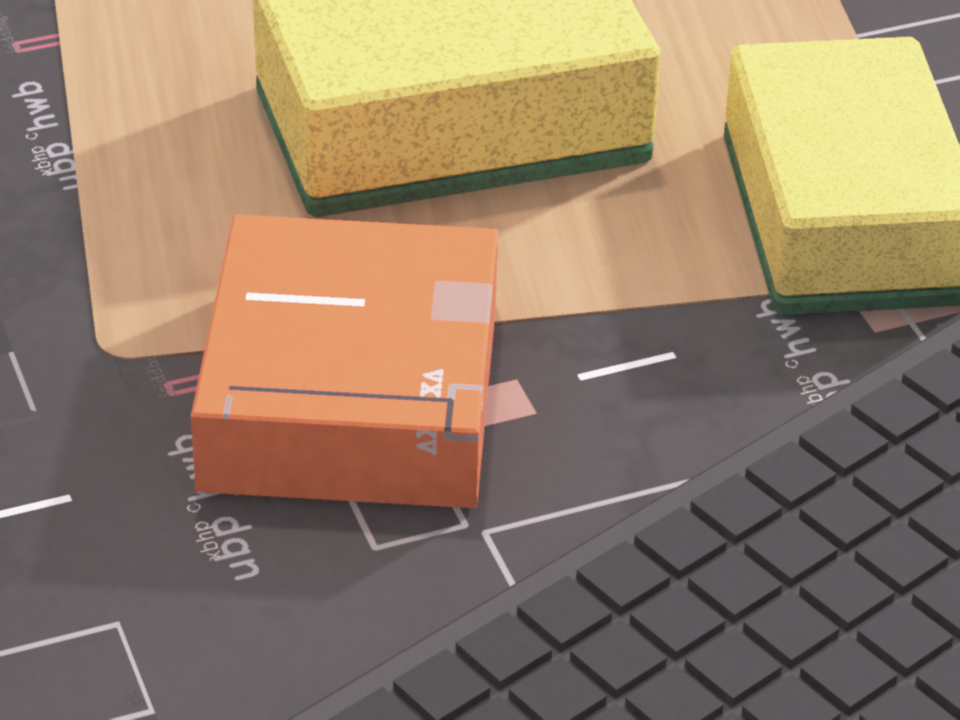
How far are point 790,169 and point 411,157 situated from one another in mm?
108

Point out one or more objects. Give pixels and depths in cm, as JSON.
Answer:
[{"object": "sponge", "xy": [451, 94], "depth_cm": 81.4}]

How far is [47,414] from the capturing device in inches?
30.10

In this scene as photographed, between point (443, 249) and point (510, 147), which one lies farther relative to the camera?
point (510, 147)

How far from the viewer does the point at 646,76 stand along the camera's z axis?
2.722ft

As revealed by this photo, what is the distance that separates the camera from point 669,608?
0.692 metres

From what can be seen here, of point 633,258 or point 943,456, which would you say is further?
point 633,258

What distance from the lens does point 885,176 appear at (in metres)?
0.794

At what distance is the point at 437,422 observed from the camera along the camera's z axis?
0.723 meters

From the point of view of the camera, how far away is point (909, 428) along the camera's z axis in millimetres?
742

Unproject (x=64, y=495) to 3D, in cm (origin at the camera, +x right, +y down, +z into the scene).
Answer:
(-10.6, 3.4, 74.1)

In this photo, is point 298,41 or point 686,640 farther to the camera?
point 298,41

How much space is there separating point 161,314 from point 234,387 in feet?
0.233

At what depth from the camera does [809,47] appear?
0.840 metres

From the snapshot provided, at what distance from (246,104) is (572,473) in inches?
7.25

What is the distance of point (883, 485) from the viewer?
72.5cm

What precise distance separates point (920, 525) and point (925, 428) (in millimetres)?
39

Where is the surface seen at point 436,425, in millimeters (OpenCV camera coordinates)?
(-11, 16, 722)
